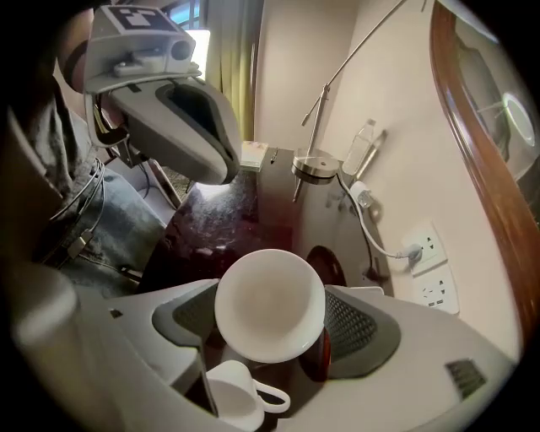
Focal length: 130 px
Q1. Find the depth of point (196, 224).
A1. Around 27.0 cm

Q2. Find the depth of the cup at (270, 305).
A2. Around 8.6 cm

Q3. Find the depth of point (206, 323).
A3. Around 6.7 cm

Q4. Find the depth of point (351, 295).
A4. Around 6.2 cm

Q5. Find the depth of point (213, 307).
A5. Around 7.7 cm

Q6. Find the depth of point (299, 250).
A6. Around 25.9 cm

